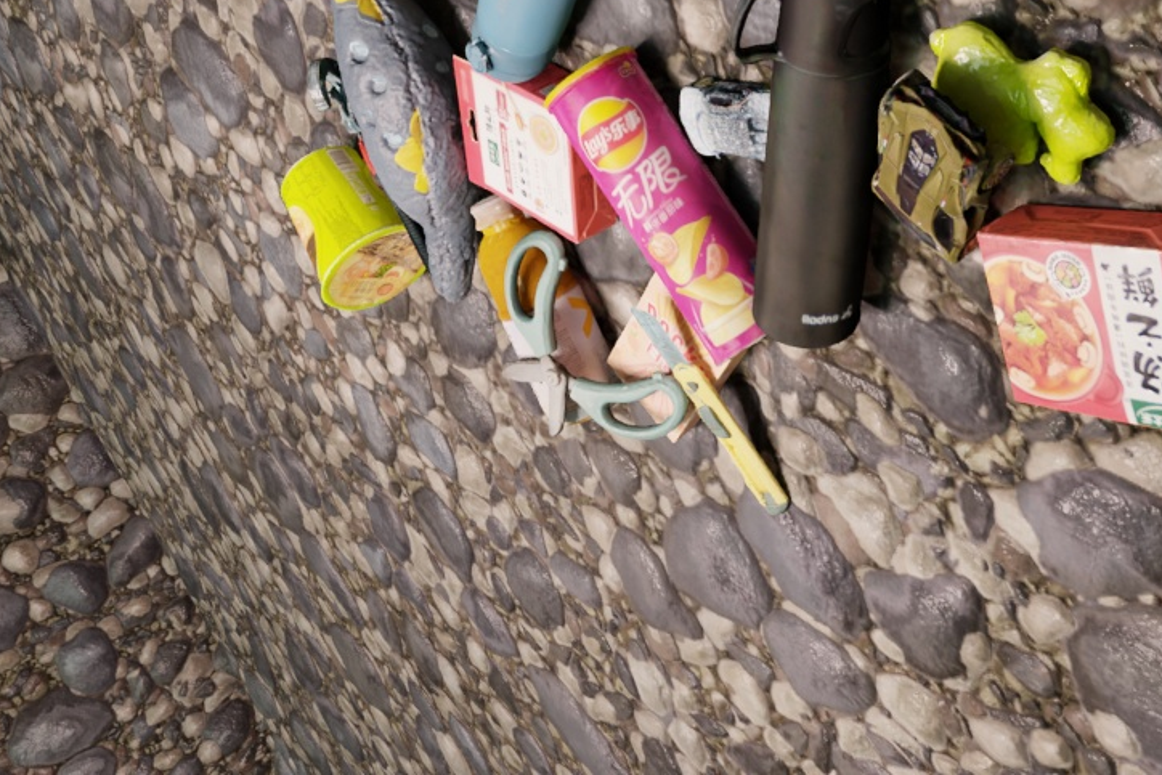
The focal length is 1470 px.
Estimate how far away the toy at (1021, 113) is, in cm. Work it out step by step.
Opposite edges: (936, 64), (1114, 140)
Actual span across the line of sight ~ 9.9 cm
Apparent span = sqrt((1114 - 936)**2 + (140 - 64)**2) = 194 px
Depth = focal length * actual span / apparent span = 1470 * 9.9 / 194 = 75.0 cm
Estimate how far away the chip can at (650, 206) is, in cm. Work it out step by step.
Opposite edges: (582, 66), (759, 340)
Actual span across the line of sight ~ 21.5 cm
Apparent span = sqrt((759 - 582)**2 + (340 - 66)**2) = 326 px
Depth = focal length * actual span / apparent span = 1470 * 21.5 / 326 = 96.9 cm
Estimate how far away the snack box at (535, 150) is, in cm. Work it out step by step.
Opposite edges: (455, 58), (613, 225)
Actual span across the line of sight ~ 17.0 cm
Apparent span = sqrt((613 - 455)**2 + (225 - 58)**2) = 230 px
Depth = focal length * actual span / apparent span = 1470 * 17.0 / 230 = 108.7 cm
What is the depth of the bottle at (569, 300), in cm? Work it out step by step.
Opposite edges: (471, 206), (562, 423)
Actual span across the line of sight ~ 18.5 cm
Apparent span = sqrt((562 - 471)**2 + (423 - 206)**2) = 235 px
Depth = focal length * actual span / apparent span = 1470 * 18.5 / 235 = 115.7 cm
